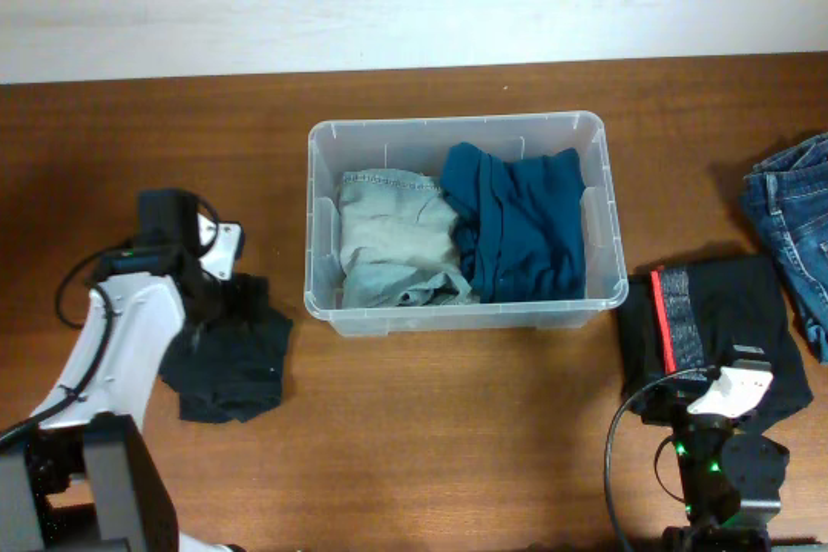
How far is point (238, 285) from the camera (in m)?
0.796
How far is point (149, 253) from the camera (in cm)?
62.4
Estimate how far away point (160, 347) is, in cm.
56.9
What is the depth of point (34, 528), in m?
0.434
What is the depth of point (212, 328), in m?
0.788
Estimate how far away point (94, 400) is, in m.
0.466
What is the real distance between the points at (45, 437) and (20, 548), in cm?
6.7
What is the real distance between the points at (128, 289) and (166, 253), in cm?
5.5
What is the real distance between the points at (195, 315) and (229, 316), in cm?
7.1
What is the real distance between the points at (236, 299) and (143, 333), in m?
0.255
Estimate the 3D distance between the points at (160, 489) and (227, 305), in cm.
33.8
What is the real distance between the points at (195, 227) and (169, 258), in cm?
10.8
